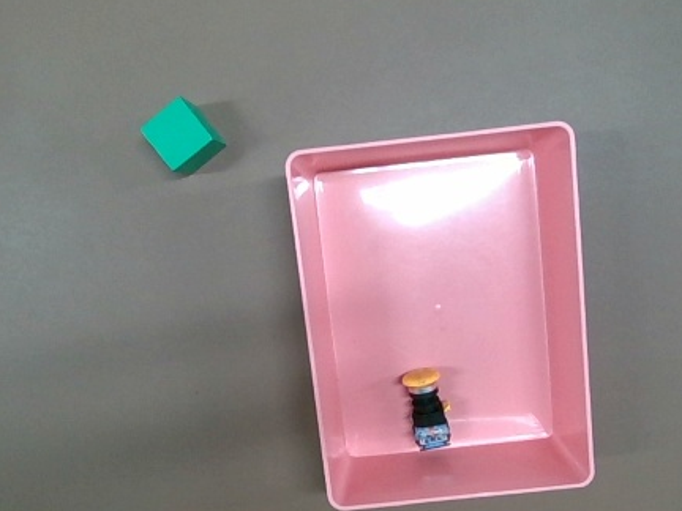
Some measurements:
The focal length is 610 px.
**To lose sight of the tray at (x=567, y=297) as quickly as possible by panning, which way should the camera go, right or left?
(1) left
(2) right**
(1)

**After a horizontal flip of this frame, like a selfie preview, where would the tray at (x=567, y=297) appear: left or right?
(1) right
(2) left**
(2)

